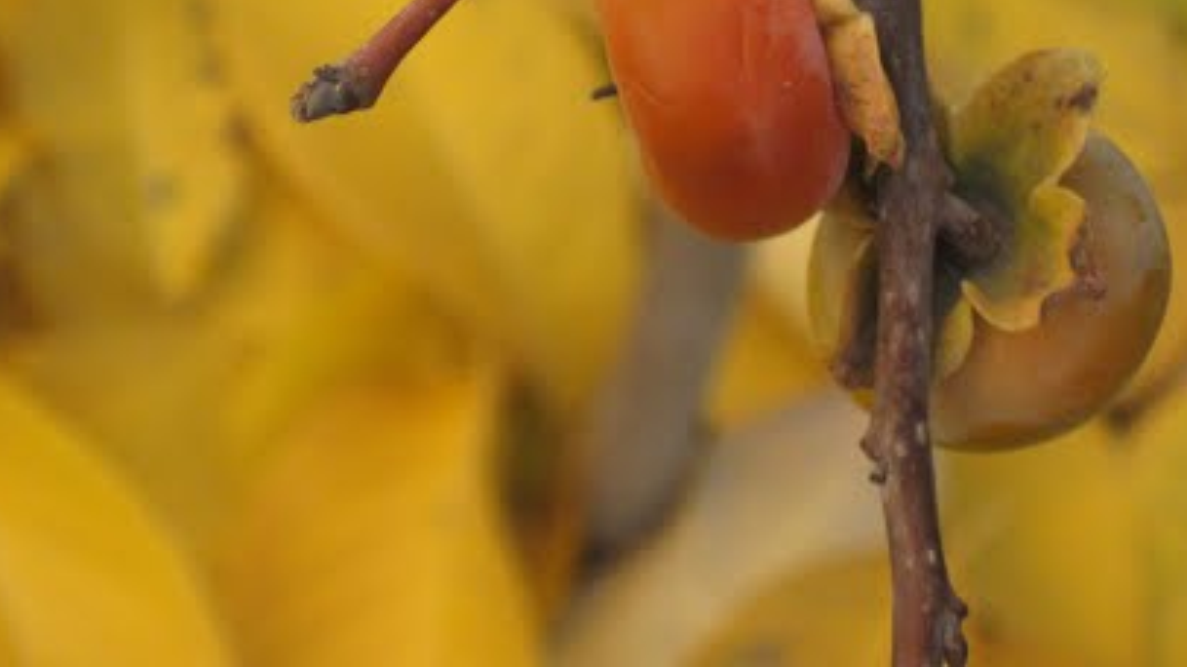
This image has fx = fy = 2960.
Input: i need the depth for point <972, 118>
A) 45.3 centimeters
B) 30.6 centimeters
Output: B
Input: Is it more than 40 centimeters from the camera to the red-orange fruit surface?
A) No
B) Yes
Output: A
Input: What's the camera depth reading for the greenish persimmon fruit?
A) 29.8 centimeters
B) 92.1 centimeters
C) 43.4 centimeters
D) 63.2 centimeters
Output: A
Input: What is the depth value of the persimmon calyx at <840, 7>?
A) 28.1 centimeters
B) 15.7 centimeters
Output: A
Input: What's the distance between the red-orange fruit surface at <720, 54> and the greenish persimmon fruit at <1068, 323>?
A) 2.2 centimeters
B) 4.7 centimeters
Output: B
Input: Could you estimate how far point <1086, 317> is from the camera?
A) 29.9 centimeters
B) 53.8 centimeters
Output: A
